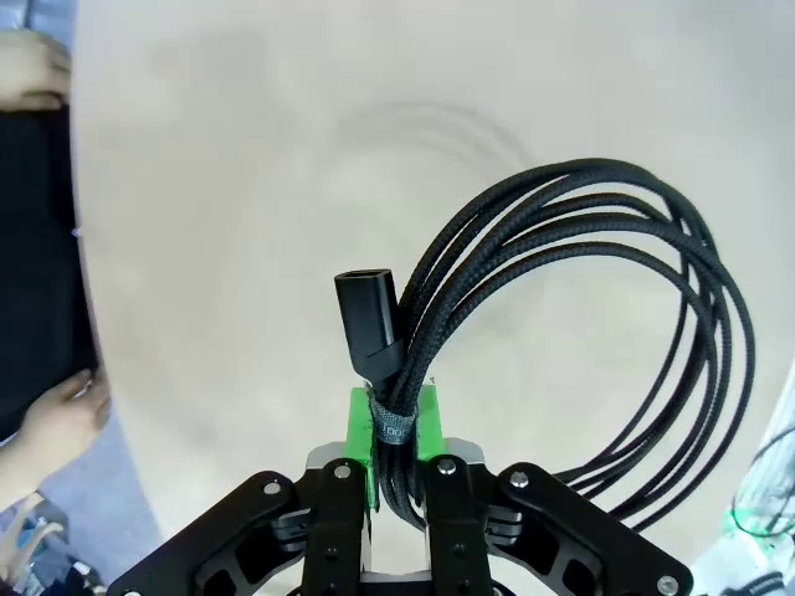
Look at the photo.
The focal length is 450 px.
**Question:** the black plug, width
Answer in centimeters. Tell me briefly.
**Answer:** roughly 1.6 centimeters

**Question:** please estimate depth for the black plug
Answer in centimeters. Tell me briefly.
**Answer:** Depth: 12.5 centimeters.

**Question:** Longest side of the black plug — how long (centimeters)? Tell me briefly.
**Answer:** Probably 3.6 centimeters.

